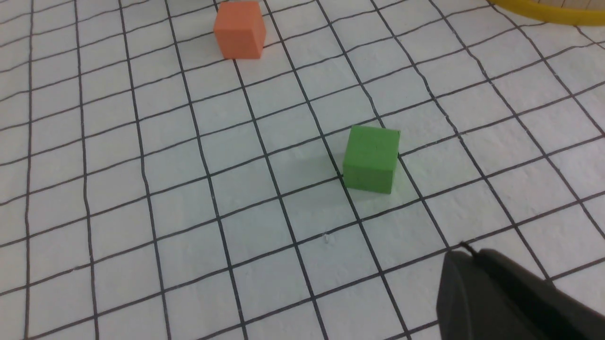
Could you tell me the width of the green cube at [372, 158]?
3.5 cm

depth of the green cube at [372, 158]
28.4 cm

